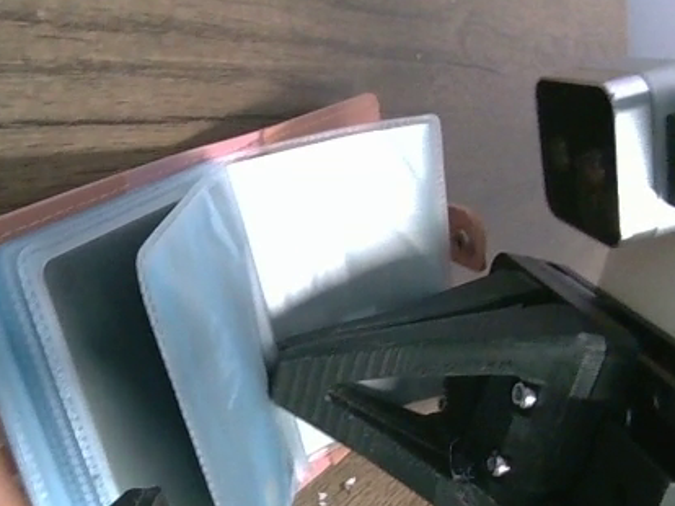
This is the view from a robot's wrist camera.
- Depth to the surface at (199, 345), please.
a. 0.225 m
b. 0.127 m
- b.
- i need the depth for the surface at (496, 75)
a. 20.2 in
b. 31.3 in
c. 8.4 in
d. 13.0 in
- d.
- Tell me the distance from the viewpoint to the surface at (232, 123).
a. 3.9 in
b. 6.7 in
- b.
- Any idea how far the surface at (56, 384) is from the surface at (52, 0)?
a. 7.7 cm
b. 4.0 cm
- a.
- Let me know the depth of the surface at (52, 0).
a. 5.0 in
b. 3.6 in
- a.
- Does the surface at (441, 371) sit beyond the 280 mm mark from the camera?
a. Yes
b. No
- b.
